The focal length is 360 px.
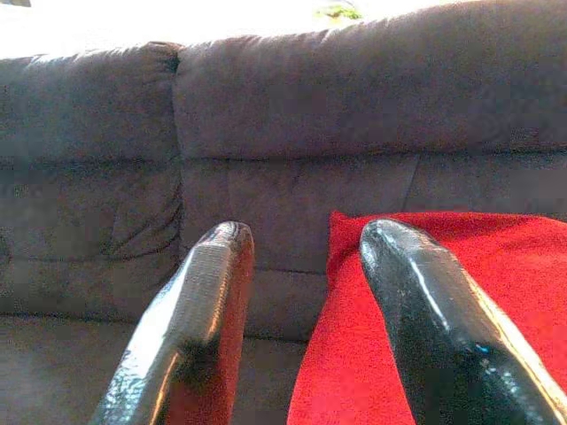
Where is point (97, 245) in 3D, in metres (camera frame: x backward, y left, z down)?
(-0.639, 0.339, 0.062)

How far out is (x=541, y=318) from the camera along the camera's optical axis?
0.359 metres

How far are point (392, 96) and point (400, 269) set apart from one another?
47.2 centimetres

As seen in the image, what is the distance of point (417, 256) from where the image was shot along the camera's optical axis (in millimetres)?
71

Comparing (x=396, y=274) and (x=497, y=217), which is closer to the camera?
(x=396, y=274)

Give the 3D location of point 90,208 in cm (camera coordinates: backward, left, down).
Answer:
(-63.7, 35.0, -0.4)

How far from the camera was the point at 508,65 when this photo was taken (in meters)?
0.462

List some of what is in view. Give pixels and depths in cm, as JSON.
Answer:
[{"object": "pillow", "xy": [496, 266], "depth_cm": 42.1}]

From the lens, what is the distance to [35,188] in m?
0.649

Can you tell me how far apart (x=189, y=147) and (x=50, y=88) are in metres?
0.260

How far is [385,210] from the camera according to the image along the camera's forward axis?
1.708ft

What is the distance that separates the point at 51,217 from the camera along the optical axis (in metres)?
0.646

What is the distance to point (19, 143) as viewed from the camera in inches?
25.25

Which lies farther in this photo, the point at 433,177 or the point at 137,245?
the point at 137,245

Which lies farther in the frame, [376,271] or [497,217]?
[497,217]

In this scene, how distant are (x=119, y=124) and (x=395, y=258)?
0.630m

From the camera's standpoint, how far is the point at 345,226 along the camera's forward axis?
518mm
